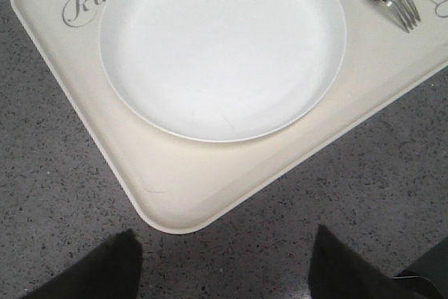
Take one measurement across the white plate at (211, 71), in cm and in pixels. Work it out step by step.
Physical size ≈ 17.5 cm
Edge pixels: (105, 70), (338, 70)
Size in the image = 338 - 105 = 233 px
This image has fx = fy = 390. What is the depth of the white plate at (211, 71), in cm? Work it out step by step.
Distance from the camera = focal length · physical size / size in the image = 390 · 17.5 / 233 = 29.3 cm
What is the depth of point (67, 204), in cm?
27.6
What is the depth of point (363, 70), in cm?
30.4
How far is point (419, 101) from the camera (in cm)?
29.4
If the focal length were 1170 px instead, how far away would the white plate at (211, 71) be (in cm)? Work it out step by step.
Distance from the camera = focal length · physical size / size in the image = 1170 · 17.5 / 233 = 87.9 cm
